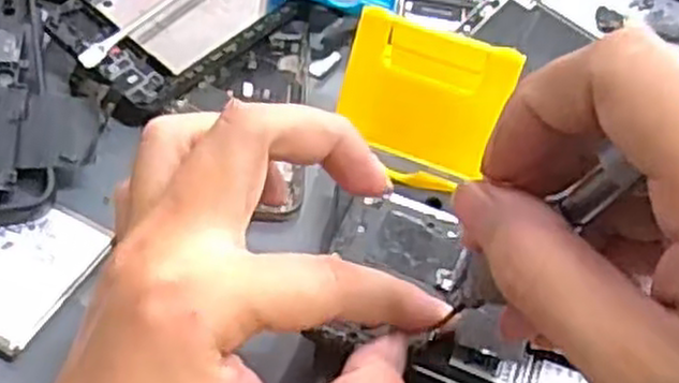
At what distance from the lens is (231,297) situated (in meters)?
0.231

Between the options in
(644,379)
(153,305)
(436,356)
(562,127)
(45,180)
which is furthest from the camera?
(45,180)

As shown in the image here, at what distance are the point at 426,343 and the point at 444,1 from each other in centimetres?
20.0

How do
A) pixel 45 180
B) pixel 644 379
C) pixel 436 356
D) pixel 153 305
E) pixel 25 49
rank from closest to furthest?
pixel 644 379, pixel 153 305, pixel 436 356, pixel 45 180, pixel 25 49

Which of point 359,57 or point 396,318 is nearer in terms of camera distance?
point 396,318

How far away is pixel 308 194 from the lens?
1.169ft

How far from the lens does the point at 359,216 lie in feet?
1.059

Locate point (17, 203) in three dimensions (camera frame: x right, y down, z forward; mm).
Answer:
(-127, 5, 326)

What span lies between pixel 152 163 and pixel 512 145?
0.380 ft

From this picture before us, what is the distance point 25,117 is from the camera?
1.132 feet

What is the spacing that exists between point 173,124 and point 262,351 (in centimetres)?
9.1

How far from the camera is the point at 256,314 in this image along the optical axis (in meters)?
0.235

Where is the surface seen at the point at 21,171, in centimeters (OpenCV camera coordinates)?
(-12.6, -0.8, 32.8)

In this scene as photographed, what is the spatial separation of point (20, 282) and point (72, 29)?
128 mm

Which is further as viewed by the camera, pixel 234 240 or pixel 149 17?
pixel 149 17

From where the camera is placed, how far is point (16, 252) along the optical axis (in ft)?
1.048

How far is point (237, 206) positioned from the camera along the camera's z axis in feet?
0.832

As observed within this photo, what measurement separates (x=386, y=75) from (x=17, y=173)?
0.159m

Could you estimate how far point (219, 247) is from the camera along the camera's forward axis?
243mm

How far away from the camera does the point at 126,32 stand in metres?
0.379

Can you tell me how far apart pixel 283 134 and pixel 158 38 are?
0.155 m

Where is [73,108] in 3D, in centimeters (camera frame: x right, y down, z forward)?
(-11.3, -3.5, 35.0)
